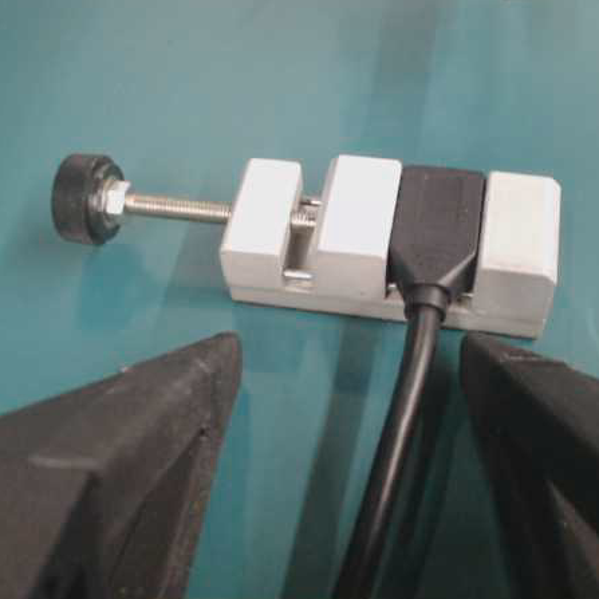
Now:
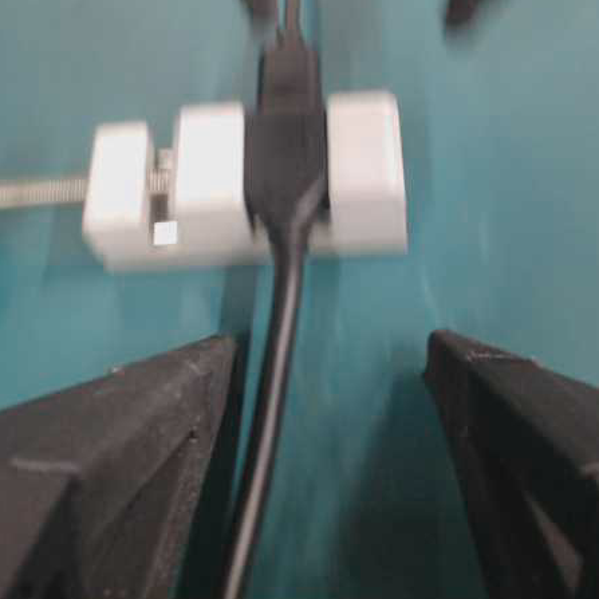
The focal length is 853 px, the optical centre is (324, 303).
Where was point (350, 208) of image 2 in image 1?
[496, 280]
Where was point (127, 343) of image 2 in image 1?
[239, 375]
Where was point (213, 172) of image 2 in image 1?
[362, 219]
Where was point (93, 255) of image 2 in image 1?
[219, 281]
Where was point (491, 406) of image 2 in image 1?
on the gripper
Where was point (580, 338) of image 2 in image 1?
out of view
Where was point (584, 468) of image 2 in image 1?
on the gripper
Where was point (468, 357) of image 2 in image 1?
on the gripper
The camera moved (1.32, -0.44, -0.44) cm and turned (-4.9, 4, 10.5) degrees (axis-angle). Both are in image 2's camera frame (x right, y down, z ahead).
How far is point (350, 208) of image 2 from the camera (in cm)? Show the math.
Same point in image 1: (496, 280)
Lens distortion: small
Without the rotation = (496, 280) rotated by (4.9, -4, -10.5) degrees = (422, 182)
Shift in x = 422 − 350 = 72 px
Pixels from centre = 422 − 324 = 98 px
Depth = (focal length × move right − pixels from centre × move ahead) ÷ shift = (853 × 1.32 − 98 × (-0.44)) ÷ 72 = (1125.96 − (-43.12)) ÷ 72 = 1169.08 ÷ 72 = 16.2 cm
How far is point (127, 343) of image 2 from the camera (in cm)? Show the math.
Same point in image 1: (239, 375)
Lens distortion: small
Without the rotation = (239, 375) rotated by (4.9, -4, -10.5) degrees = (187, 322)
Shift in x = 187 − 127 = 60 px
Pixels from centre = 187 − 324 = -137 px
Depth = (focal length × move right − pixels from centre × move ahead) ÷ shift = (853 × 1.32 − (-137) × (-0.44)) ÷ 60 = (1125.96 − 60.28) ÷ 60 = 1065.68 ÷ 60 = 17.8 cm
